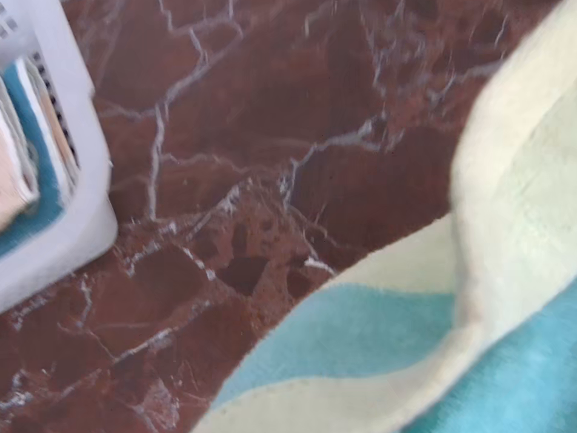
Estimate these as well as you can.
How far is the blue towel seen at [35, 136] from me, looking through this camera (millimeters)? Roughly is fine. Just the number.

264

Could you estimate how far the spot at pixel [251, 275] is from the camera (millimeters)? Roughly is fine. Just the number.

253

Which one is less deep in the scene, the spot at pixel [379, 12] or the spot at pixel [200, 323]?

spot at pixel [200, 323]

